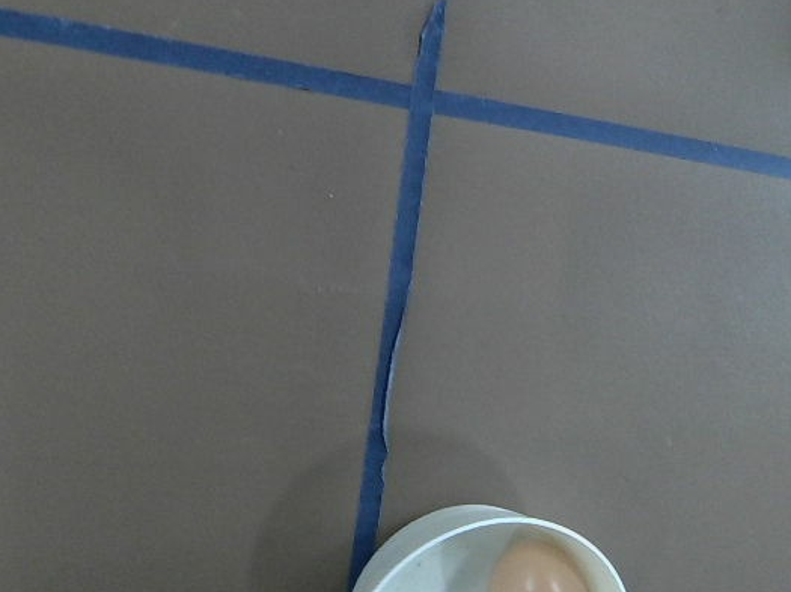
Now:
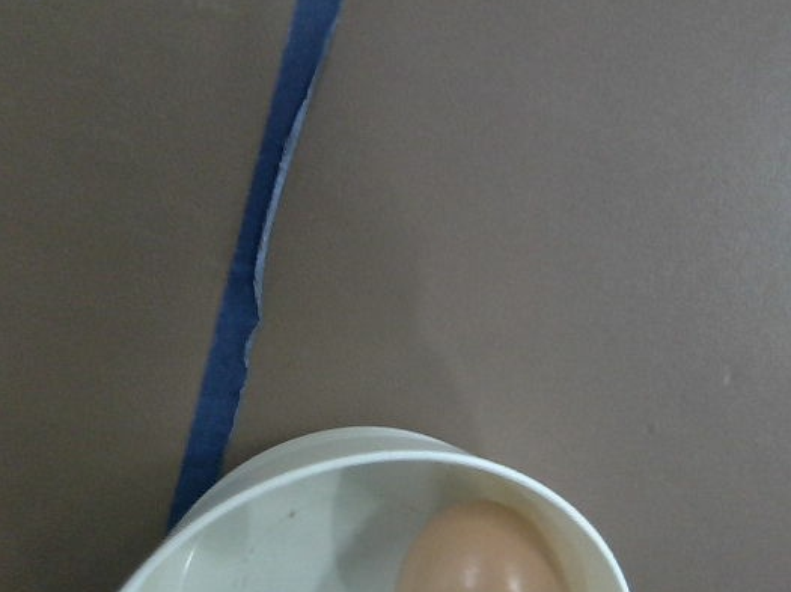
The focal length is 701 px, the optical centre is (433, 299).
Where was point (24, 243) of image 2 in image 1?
[260, 433]
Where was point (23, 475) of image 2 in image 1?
[268, 562]
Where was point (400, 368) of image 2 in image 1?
[469, 468]
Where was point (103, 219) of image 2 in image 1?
[299, 412]
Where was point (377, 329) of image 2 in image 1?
[454, 447]
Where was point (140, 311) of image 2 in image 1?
[323, 459]
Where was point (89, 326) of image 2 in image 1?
[297, 472]
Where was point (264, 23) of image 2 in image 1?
[373, 291]
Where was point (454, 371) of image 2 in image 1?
[501, 464]
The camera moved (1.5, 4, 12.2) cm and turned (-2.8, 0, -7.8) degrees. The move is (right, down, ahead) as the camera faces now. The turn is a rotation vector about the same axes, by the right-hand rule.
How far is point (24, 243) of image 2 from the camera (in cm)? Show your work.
In image 1: (260, 433)
Lens distortion: small
Without the rotation = (260, 433) rotated by (2.8, 0, 7.8) degrees = (247, 373)
Parallax in x = 247 - 24 = 223 px
Pixels from centre = 247 - 433 = -186 px
Depth = (focal length × move right - pixels from centre × move ahead) / parallax = (701 × 1.5 - (-186) × 12.2) / 223 = (1051.5 - (-2269.2)) / 223 = 3320.7 / 223 = 14.9 cm
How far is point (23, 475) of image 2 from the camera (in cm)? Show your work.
In image 1: (268, 562)
Lens distortion: small
Without the rotation = (268, 562) rotated by (2.8, 0, 7.8) degrees = (239, 499)
Parallax in x = 239 - 23 = 216 px
Pixels from centre = 239 - 433 = -194 px
Depth = (focal length × move right - pixels from centre × move ahead) / parallax = (701 × 1.5 - (-194) × 12.2) / 216 = (1051.5 - (-2366.8)) / 216 = 3418.3 / 216 = 15.8 cm
